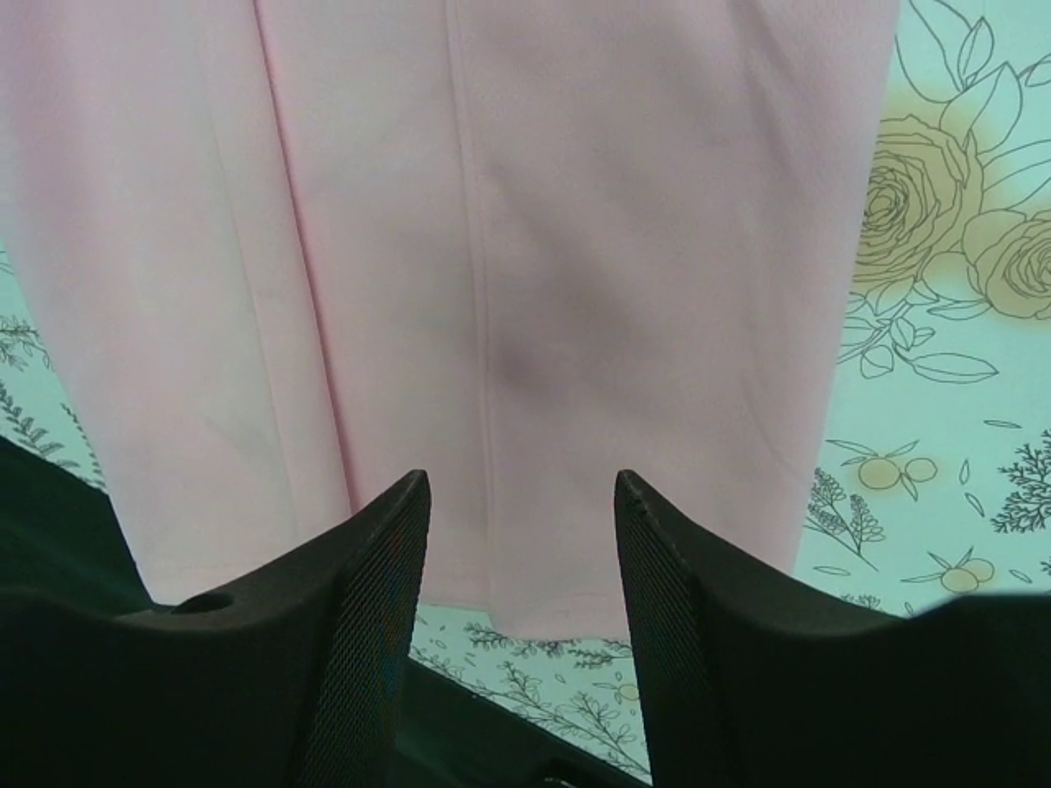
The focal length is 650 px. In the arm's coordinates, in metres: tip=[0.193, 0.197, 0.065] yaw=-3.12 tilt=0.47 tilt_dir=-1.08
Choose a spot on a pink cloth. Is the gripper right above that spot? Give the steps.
Pink cloth: pixel (519, 250)
Going straight down, the gripper lands at: (562, 387)
Gap right in the image ≈ -0.012 m
Gap up in the image ≈ 0.041 m
Image right, in the arm's axes = (cos(yaw), sin(yaw)) = (cos(-3.12), sin(-3.12)) = (-1.000, -0.022)
Image up, in the arm's axes = (-sin(yaw), cos(yaw)) = (0.022, -1.000)
Move = gap right * image right + gap up * image up = -0.012 * (-1.000, -0.022) + 0.041 * (0.022, -1.000) = (0.013, -0.041) m
Target = tip + move = (0.193, 0.197) + (0.013, -0.041) = (0.206, 0.156) m
Distance to move = sqrt(0.013^2 + (-0.041)^2) = 0.043 m
Lined up (within 0.02 m)? 0.043 >= 0.02, so no
